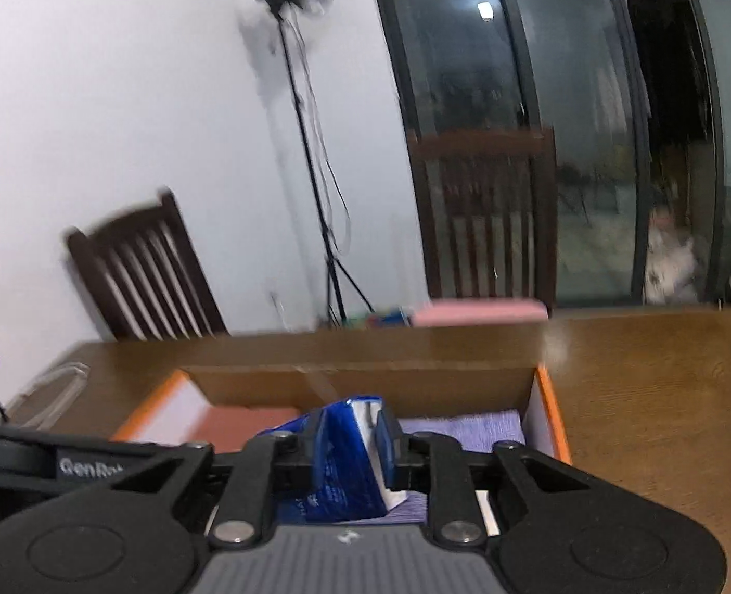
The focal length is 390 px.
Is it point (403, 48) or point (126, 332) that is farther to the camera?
point (403, 48)

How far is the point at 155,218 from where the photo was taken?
924 millimetres

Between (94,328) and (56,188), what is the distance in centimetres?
34.1

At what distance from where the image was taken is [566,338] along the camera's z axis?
0.41 m

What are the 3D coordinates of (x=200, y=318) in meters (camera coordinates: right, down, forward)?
(-0.479, 0.057, 1.050)

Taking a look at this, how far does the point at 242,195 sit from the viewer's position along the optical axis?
1.44 metres

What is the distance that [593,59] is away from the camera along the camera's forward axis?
1350mm

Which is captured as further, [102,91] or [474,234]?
[474,234]

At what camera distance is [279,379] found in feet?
1.08

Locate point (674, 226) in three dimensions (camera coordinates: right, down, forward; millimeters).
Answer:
(2326, -588, 2196)

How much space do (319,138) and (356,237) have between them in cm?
50.3

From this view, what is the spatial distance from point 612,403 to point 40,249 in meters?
0.98

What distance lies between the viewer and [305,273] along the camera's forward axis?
77.15 inches

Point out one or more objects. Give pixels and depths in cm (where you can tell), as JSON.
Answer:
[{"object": "lilac cloth", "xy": [462, 428]}, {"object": "chair", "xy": [483, 222], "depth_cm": 125.0}, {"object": "worktop", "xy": [650, 398], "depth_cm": 28.9}]

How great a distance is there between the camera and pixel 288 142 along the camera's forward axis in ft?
5.56

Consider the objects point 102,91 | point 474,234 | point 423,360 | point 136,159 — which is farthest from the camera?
point 474,234

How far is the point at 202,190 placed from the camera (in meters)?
1.19

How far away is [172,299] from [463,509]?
3.400ft
